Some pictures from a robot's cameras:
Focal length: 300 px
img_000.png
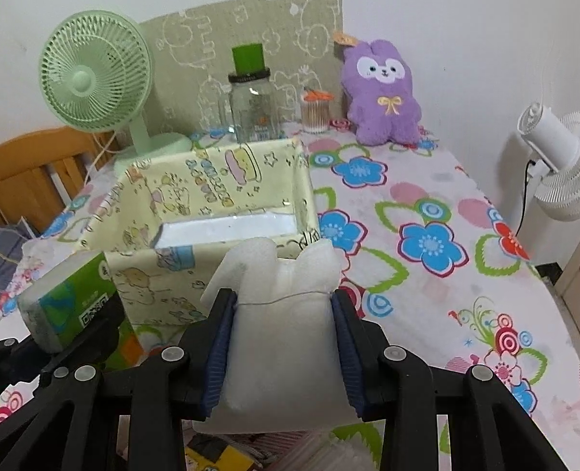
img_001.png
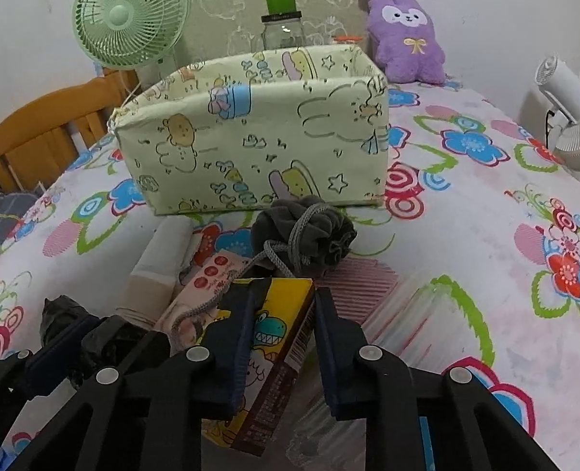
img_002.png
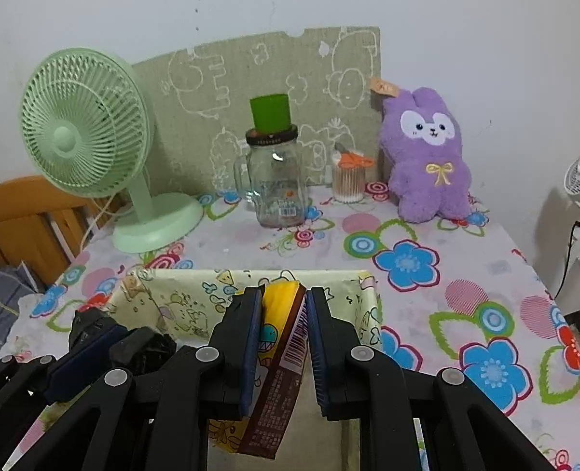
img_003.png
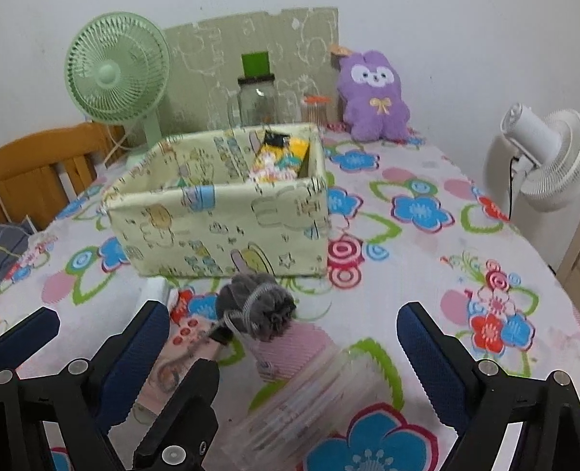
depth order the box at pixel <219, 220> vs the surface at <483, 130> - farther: the surface at <483, 130>
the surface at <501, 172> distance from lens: 729 mm
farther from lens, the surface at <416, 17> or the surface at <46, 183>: the surface at <46, 183>
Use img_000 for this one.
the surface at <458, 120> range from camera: 590 mm
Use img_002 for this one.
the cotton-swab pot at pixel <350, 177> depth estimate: 451 mm
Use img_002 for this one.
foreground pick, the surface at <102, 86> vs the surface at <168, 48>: the surface at <102, 86>
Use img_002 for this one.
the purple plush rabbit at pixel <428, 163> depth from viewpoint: 379 mm
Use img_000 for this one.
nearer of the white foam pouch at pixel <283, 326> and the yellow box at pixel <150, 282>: the white foam pouch
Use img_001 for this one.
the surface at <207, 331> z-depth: 89 mm
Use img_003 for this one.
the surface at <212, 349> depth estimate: 203 mm
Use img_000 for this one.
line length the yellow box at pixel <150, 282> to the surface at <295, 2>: 552 mm
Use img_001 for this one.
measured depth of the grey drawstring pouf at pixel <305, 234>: 156 mm
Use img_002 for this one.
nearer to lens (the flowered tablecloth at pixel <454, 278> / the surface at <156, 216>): the flowered tablecloth at pixel <454, 278>
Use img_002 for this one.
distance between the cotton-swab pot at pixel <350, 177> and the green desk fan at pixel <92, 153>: 370 mm
